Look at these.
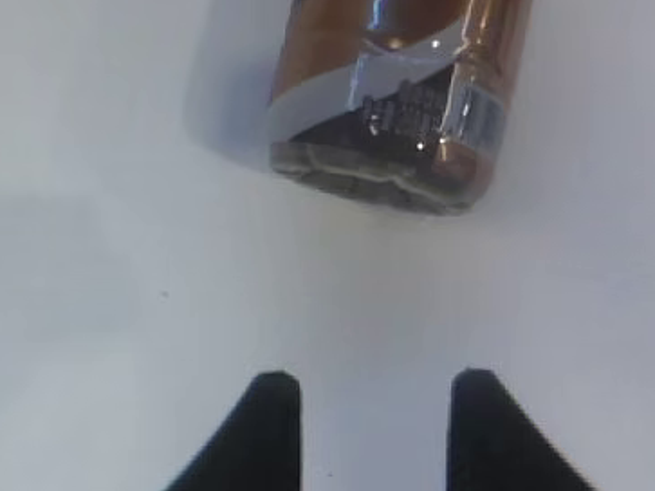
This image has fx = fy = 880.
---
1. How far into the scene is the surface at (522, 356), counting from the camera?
25.5 centimetres
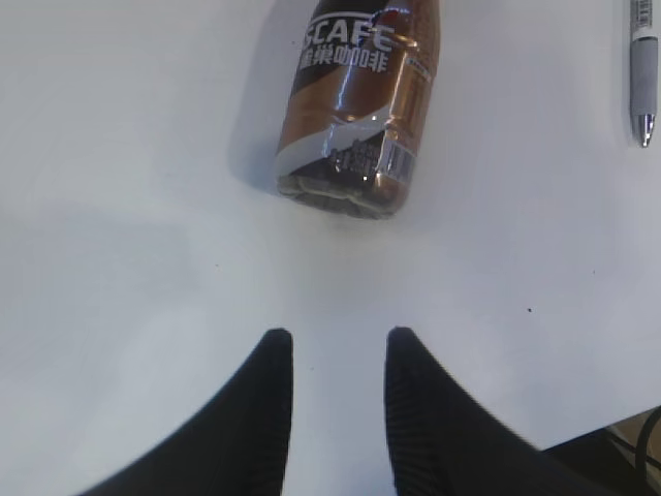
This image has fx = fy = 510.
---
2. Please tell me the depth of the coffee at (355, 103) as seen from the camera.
18.9 centimetres
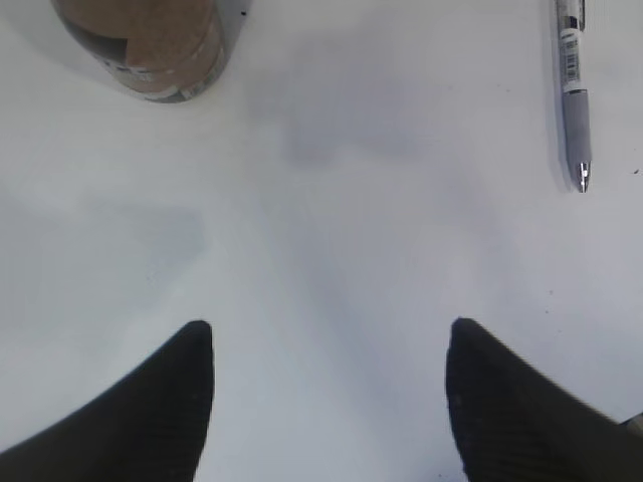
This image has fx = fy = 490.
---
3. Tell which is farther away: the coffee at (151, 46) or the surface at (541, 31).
the surface at (541, 31)
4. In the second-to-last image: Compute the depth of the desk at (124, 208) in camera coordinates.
23.5 centimetres
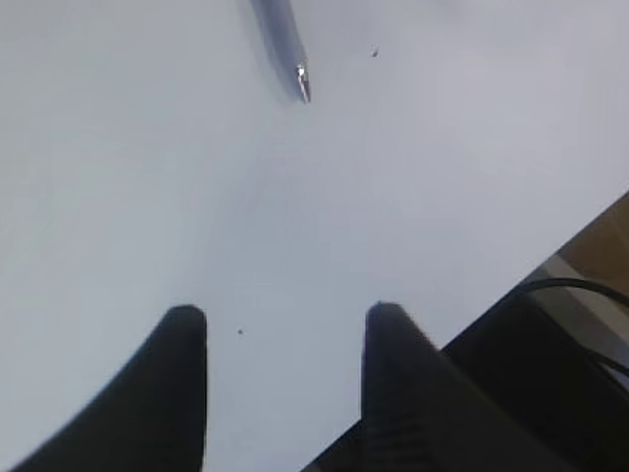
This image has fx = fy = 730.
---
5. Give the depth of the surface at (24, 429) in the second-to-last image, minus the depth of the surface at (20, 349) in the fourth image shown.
-4.6 centimetres
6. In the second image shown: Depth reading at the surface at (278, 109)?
24.5 centimetres
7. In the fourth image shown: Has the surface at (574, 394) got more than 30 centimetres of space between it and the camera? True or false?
true
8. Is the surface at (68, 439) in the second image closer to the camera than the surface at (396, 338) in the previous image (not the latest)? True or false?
true
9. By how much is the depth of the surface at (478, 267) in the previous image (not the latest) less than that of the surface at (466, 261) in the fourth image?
7.4 centimetres
